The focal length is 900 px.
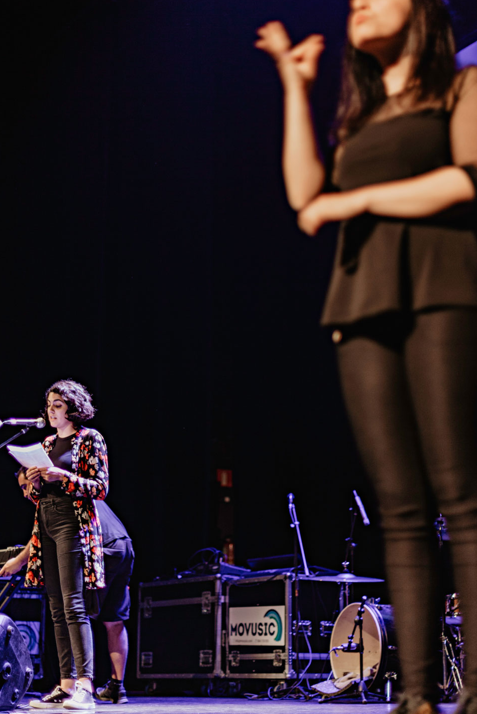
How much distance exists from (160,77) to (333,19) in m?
1.57

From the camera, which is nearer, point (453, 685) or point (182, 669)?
point (453, 685)

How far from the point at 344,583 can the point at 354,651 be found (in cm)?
79

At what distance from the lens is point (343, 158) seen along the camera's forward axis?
5.05 ft

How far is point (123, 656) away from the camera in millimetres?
4665

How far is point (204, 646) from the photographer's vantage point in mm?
6663

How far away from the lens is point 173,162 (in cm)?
790

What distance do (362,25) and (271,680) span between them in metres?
5.26

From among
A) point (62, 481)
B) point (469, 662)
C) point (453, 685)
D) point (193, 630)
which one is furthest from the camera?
point (193, 630)

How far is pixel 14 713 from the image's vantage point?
338 centimetres

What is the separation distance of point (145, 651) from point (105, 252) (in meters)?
3.29

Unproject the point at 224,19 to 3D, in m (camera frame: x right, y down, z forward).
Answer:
(-0.12, -2.80, 7.36)

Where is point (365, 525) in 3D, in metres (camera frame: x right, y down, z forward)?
(0.88, 1.16, 6.29)

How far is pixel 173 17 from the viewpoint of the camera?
734 centimetres

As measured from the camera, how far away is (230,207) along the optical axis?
7.99 metres

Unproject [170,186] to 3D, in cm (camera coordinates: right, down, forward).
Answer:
(-60, -151, 789)

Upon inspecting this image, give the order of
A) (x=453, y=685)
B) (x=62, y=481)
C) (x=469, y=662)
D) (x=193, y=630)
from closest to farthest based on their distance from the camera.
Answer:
(x=469, y=662) < (x=62, y=481) < (x=453, y=685) < (x=193, y=630)

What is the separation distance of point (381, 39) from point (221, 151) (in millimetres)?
6656

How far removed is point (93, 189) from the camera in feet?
24.9

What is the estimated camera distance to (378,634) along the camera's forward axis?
5.37 meters

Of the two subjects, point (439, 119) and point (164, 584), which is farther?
point (164, 584)

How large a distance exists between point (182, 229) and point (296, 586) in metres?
3.38

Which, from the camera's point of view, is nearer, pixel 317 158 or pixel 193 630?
pixel 317 158
